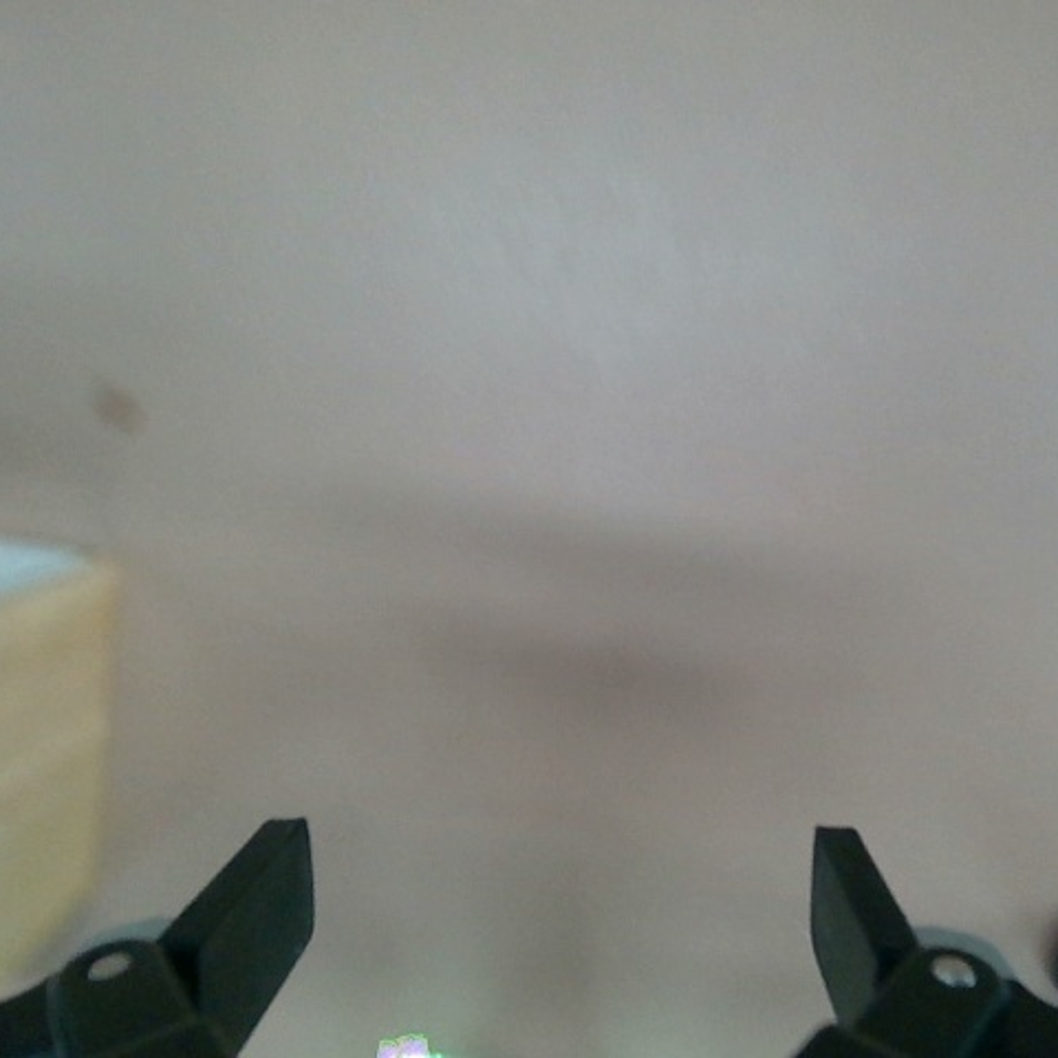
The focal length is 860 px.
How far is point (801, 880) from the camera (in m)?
0.64
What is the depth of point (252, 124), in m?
0.53
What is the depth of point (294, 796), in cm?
61.7
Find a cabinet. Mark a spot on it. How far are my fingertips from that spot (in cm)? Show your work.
Where the fingertips would meet: pixel (571, 842), depth: about 16.4 cm
Cabinet: pixel (7, 750), depth: about 49.5 cm
Ahead = object depth - fingertip depth = 49.5 - 16.4 = 33.1 cm
Right of the fingertips: about -35.2 cm
Down from the fingertips: about 6.8 cm
Straight-line distance = sqrt(ahead^2 + right^2 + down^2) = sqrt(33.1^2 + (-35.2)^2 + 6.8^2) = 48.8 cm
